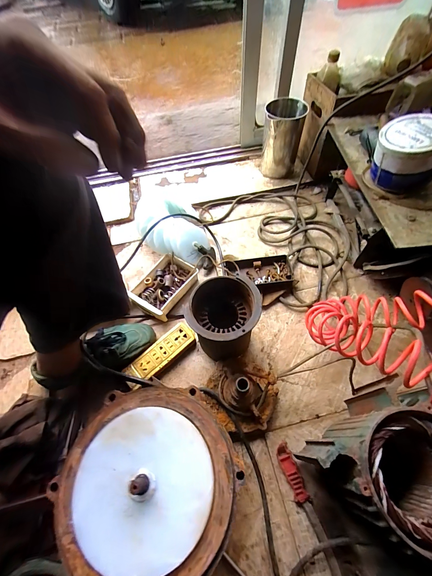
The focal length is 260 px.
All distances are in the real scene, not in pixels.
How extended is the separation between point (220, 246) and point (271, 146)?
38.6cm

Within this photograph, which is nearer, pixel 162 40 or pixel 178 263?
pixel 178 263

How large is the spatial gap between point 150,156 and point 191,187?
0.27m

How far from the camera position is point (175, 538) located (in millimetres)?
190

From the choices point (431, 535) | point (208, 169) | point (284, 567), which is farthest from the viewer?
point (208, 169)

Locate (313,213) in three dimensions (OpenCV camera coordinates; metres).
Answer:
(0.323, -0.248, 0.862)

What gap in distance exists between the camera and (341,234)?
813mm

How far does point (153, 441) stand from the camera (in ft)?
0.73

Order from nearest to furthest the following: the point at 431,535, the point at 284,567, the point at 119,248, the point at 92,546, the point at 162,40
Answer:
the point at 92,546, the point at 431,535, the point at 284,567, the point at 119,248, the point at 162,40

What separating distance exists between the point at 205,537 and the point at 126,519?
0.06 meters

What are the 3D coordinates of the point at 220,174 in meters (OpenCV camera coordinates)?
(0.018, -0.424, 0.967)

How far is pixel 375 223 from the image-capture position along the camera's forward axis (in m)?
0.66

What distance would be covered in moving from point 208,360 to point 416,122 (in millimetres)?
681

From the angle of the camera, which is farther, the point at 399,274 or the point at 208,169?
the point at 208,169

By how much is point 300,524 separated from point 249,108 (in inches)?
45.16

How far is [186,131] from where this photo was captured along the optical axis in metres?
1.05

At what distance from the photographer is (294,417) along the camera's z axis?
0.56 meters

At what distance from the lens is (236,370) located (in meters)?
0.57

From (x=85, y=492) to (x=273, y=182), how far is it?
0.95 m

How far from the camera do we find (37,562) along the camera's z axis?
41.1cm

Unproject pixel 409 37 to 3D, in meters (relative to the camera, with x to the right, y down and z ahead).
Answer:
(0.495, -0.641, 0.664)

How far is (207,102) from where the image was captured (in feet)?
3.50

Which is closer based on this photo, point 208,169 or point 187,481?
point 187,481
